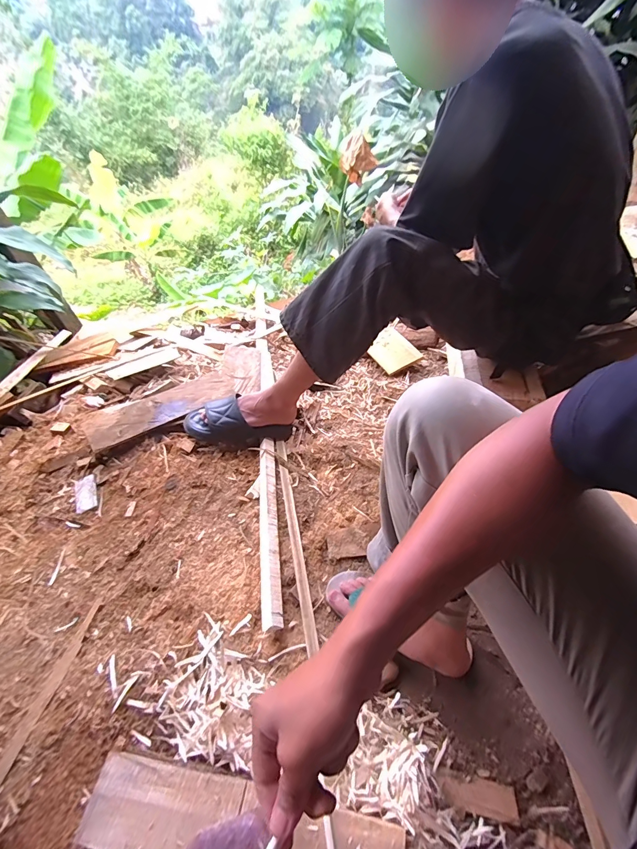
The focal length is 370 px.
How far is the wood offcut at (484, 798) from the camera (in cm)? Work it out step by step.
Endpoints: (438, 785), (518, 807)
Real span ≈ 11.3 cm
Span in pixels = √((518 - 438)² + (807 - 785)²) = 83 px
Distance = focal length · real span / span in pixels = 370 · 11.3 / 83 = 50.4 cm
